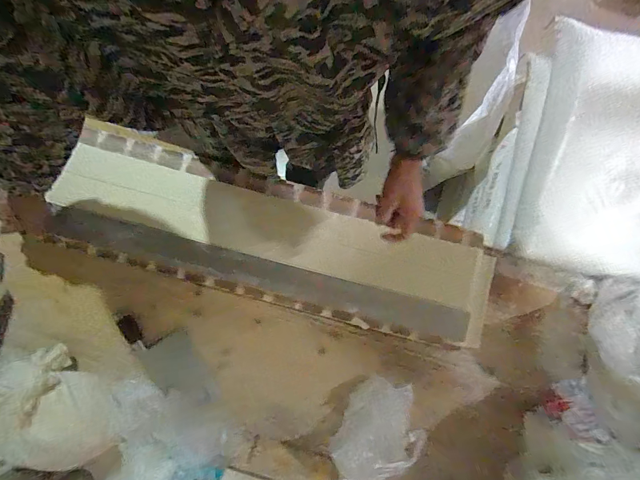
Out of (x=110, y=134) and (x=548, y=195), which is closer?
(x=110, y=134)

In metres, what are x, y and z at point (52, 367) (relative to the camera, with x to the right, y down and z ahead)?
(-0.528, 0.251, 0.644)

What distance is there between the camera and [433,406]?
738 mm

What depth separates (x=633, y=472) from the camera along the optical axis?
626 mm

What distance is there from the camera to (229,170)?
749 mm

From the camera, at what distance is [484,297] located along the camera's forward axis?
751mm

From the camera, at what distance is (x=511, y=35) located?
0.917m

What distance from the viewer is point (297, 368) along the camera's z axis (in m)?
0.728

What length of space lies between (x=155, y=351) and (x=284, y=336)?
0.945 feet

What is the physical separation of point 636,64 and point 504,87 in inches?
12.26

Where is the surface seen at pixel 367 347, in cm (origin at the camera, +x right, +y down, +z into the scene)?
(10.4, 23.8, 72.0)

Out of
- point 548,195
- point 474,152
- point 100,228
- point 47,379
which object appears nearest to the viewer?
point 47,379

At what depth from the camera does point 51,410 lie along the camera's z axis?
0.603 m

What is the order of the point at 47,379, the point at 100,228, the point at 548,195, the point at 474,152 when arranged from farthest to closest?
the point at 474,152 → the point at 548,195 → the point at 100,228 → the point at 47,379

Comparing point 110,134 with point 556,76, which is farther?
point 556,76

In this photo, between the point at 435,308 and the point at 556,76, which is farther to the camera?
the point at 556,76

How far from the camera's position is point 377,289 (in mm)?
736

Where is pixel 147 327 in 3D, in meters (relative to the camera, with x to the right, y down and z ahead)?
(-0.389, 0.198, 0.737)

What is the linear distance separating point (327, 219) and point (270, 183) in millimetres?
155

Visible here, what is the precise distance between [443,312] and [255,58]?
0.624 meters

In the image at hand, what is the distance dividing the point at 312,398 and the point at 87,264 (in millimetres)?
587

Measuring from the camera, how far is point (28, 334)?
0.708m

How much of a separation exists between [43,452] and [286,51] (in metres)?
0.776
